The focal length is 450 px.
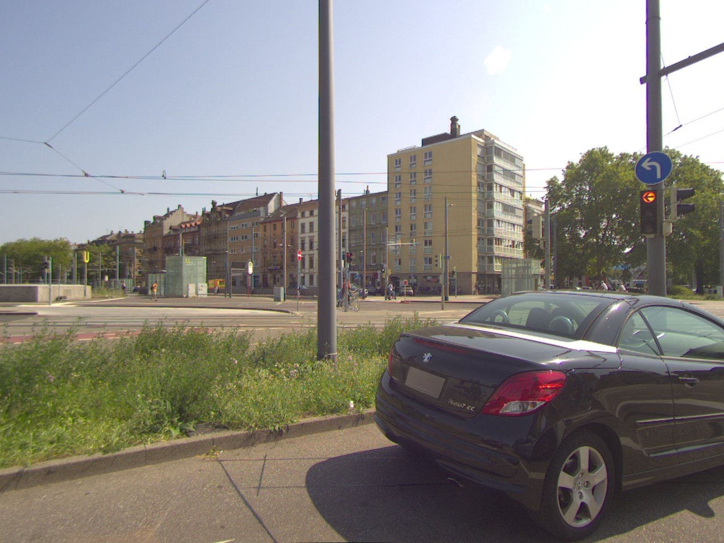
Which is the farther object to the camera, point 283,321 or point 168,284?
point 168,284

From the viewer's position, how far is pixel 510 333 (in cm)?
313

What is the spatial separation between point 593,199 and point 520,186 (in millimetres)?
21770

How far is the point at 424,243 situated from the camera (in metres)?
71.3

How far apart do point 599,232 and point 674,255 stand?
31.5ft

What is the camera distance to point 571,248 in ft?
216

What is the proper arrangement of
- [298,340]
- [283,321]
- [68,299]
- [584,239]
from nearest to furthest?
[298,340], [283,321], [68,299], [584,239]

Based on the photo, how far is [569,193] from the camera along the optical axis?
67710 mm

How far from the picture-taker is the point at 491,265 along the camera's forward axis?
6879 centimetres

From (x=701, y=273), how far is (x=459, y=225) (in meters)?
38.4

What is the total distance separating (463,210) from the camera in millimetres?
66931

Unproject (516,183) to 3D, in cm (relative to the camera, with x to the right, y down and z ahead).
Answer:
(2624, -1432, 7646)

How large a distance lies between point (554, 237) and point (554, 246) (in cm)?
509

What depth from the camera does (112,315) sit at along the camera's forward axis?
18.0m

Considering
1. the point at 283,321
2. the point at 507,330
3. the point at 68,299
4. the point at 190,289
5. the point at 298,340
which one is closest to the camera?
the point at 507,330

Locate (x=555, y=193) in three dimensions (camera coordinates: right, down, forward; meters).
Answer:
(28.65, -11.03, 67.05)

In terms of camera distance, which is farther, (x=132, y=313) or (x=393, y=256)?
(x=393, y=256)

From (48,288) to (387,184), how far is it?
52.5 metres

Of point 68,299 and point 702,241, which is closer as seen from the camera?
point 68,299

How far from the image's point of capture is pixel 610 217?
65.0m

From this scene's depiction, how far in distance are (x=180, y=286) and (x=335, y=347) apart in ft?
140

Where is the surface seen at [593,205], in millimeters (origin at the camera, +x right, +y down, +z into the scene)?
(31768, -8779, 62480)

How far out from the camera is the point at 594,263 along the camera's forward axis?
65733 mm
